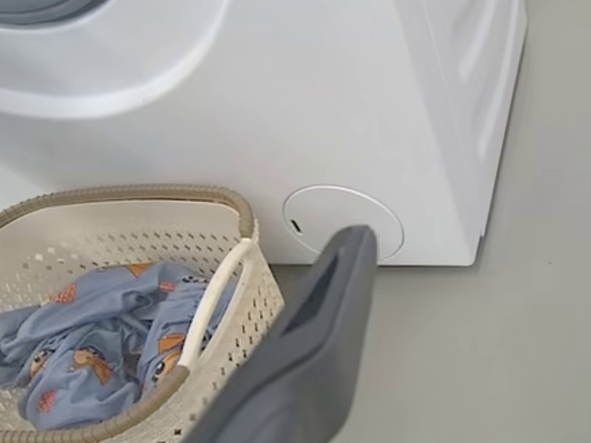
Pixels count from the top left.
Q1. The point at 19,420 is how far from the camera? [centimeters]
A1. 65.0

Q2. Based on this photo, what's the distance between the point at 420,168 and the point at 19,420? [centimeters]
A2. 39.4

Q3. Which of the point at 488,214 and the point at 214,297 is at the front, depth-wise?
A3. point at 214,297

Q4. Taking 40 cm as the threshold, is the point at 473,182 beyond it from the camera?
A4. Yes.

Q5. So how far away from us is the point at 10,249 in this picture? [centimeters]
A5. 68.6

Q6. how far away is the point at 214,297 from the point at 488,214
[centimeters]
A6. 27.9

